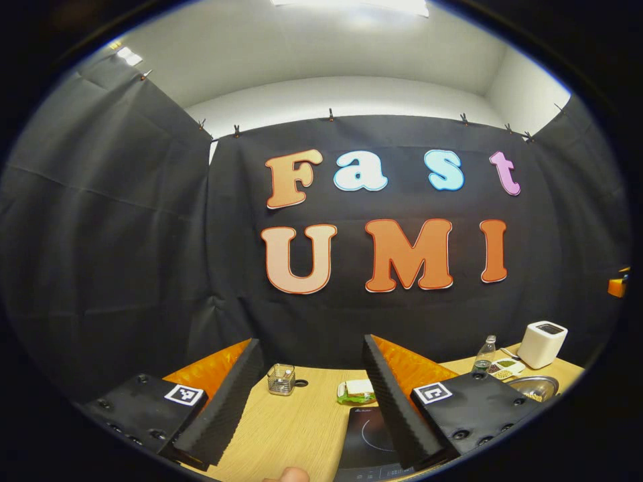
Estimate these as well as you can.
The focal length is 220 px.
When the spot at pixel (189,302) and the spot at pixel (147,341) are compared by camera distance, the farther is the spot at pixel (189,302).
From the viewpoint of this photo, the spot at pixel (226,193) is 101.0 cm away.
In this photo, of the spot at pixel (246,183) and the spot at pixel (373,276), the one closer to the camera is the spot at pixel (373,276).
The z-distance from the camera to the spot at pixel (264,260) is 92.8 cm.
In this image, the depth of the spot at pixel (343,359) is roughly 76.7 cm.
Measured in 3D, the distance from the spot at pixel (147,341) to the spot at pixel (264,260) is 63.0 cm.
